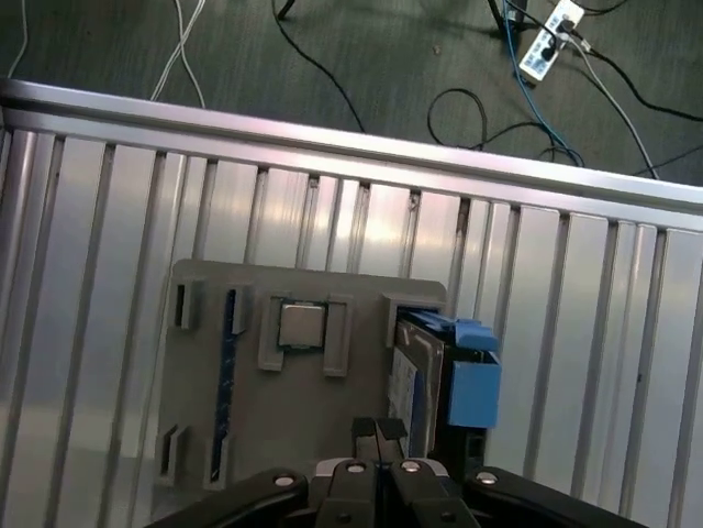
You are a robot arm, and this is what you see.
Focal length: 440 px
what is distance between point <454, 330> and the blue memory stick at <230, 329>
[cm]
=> 17.6 cm
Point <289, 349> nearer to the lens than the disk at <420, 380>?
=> no
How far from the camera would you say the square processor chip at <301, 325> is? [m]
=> 0.317 m
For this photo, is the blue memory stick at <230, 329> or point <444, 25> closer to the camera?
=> the blue memory stick at <230, 329>
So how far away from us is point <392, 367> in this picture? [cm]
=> 29.6 cm
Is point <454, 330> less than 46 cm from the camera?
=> yes
